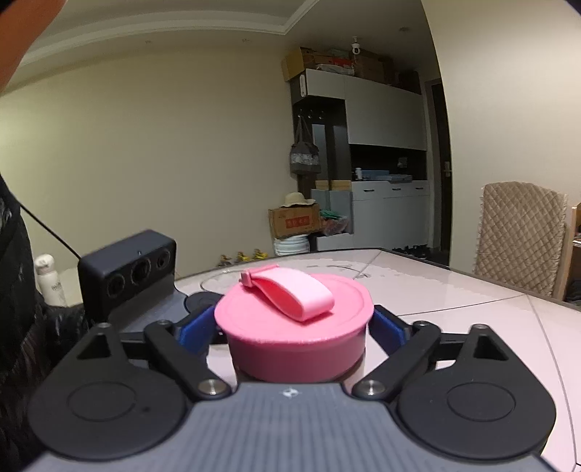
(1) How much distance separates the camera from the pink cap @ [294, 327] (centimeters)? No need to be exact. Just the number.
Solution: 13
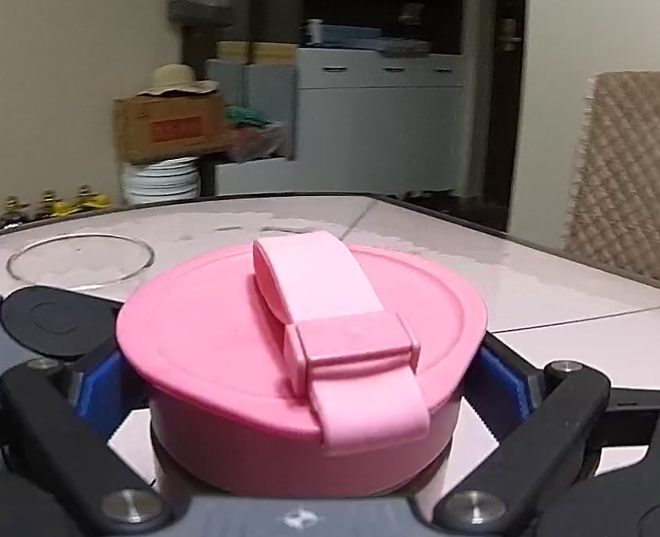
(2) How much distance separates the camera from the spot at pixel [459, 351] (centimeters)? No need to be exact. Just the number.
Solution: 12
